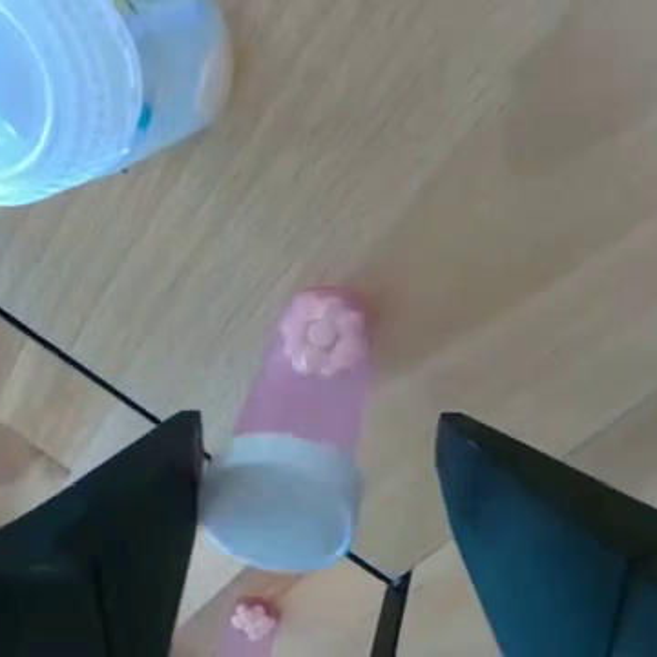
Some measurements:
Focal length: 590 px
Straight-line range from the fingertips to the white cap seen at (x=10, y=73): 7.6 cm.
